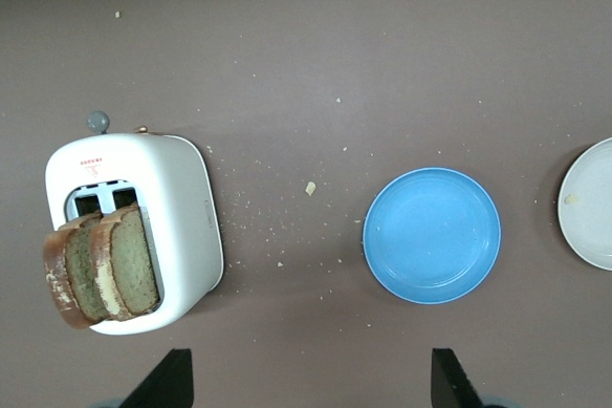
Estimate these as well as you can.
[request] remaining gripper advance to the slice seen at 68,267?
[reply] About 8.1 in along the axis.
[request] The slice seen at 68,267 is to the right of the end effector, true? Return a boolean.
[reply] false
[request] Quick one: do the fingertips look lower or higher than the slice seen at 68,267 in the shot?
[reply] In the shot, the fingertips appear lower than the slice seen at 68,267.
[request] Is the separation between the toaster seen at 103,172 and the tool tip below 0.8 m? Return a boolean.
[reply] true
